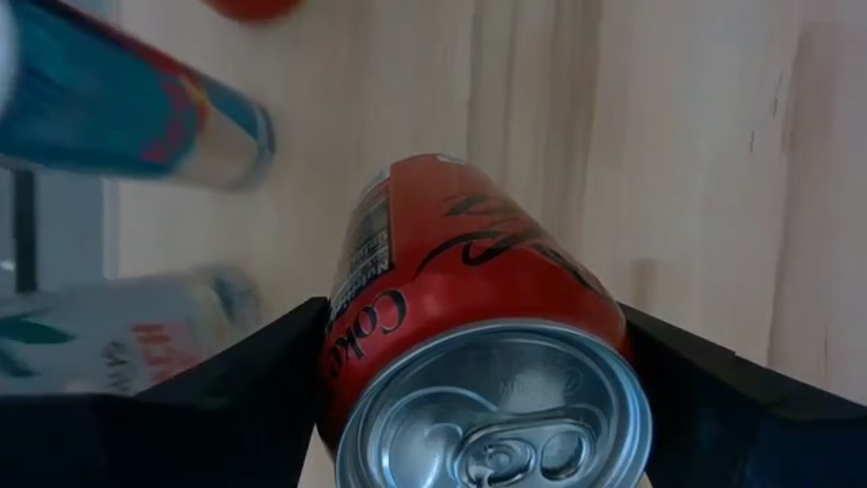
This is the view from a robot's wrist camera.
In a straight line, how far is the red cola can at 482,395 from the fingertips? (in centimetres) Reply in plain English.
3.6 cm in a straight line.
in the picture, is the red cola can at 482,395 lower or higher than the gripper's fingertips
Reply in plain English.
The red cola can at 482,395 is lower in the picture.
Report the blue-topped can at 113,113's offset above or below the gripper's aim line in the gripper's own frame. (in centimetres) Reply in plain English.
Move 4.9 cm up.
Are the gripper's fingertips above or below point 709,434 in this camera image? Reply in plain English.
In the camera image, the gripper's fingertips are above point 709,434.
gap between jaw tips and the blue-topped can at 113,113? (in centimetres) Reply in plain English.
12.4 cm, roughly.
